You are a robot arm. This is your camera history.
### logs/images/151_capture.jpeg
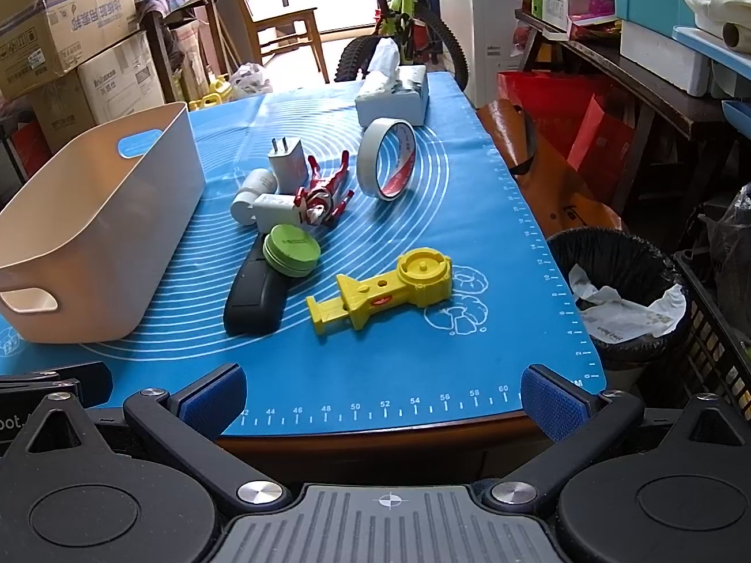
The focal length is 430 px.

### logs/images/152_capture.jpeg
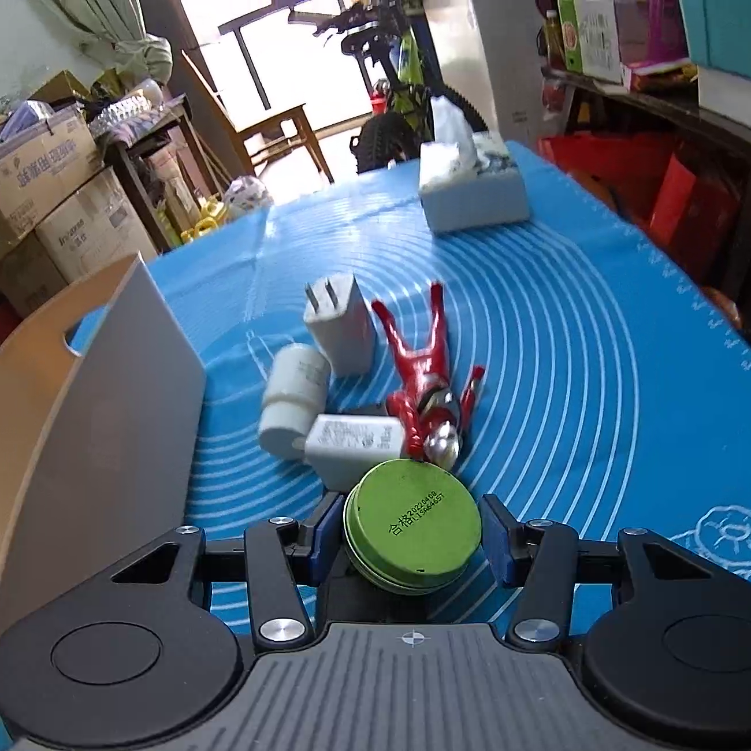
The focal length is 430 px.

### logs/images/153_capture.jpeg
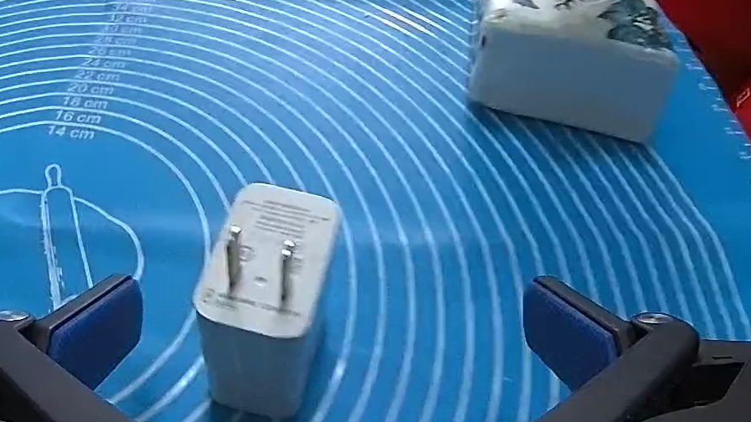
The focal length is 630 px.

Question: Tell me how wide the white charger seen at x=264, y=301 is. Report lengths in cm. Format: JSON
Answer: {"answer_cm": 2.9}

